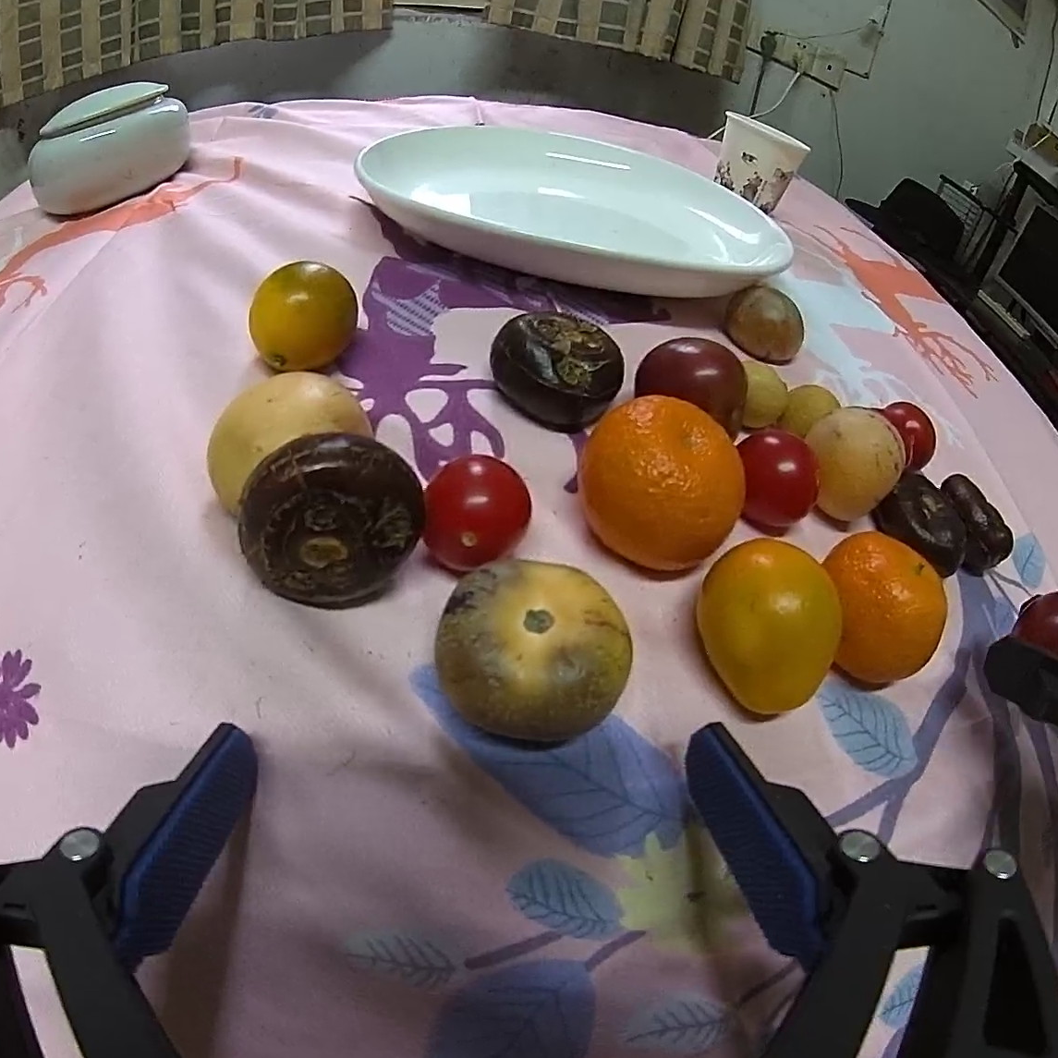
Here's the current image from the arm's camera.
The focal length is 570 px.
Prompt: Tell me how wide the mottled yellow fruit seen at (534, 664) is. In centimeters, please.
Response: 4.0 centimeters wide.

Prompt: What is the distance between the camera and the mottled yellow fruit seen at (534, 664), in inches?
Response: Approximately 4.2 inches.

